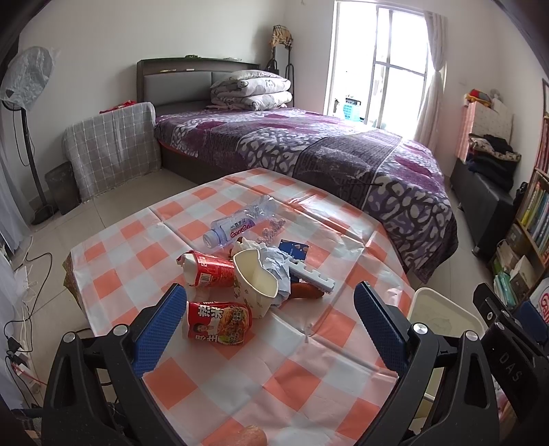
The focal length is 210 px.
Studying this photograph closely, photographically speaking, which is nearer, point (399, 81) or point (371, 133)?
point (371, 133)

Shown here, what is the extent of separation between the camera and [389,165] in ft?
2.157

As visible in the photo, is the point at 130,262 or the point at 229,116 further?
the point at 229,116

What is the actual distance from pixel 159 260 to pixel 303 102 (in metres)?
2.874

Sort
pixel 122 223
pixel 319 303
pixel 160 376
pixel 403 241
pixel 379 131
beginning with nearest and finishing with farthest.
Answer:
pixel 160 376 < pixel 319 303 < pixel 122 223 < pixel 403 241 < pixel 379 131

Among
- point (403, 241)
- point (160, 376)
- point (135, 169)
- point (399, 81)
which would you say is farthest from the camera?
point (399, 81)

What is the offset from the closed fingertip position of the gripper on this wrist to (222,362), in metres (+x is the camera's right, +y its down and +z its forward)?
(-0.062, 0.142, 0.099)

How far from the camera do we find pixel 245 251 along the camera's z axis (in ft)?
0.967

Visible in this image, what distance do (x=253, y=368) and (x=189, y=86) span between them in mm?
2112

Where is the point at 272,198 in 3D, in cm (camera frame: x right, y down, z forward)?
(0.5, -7.4, 54.1)

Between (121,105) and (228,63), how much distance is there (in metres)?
1.310

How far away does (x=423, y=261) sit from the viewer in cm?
50.0

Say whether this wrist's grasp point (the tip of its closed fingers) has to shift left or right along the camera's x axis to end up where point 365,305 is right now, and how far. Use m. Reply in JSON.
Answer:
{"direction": "right", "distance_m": 0.048}

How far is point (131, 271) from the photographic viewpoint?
0.332 m

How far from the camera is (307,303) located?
0.317 m

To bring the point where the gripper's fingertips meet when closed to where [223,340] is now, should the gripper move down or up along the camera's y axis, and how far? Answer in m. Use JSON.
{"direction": "down", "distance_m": 0.112}

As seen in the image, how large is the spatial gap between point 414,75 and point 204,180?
2594 mm

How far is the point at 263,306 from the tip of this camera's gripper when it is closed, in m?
0.137

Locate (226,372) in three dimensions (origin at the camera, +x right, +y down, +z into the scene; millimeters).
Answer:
(-55, 185, 220)

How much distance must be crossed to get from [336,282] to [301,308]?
8.3 cm

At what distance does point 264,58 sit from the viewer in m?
2.093

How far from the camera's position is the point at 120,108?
3.063 feet

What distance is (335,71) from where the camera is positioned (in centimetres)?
212.8

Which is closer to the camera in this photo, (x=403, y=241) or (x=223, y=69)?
(x=403, y=241)

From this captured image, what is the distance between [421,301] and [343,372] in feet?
0.827

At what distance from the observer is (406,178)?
582mm

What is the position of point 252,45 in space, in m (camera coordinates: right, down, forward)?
(-0.216, -2.224, 1.874)
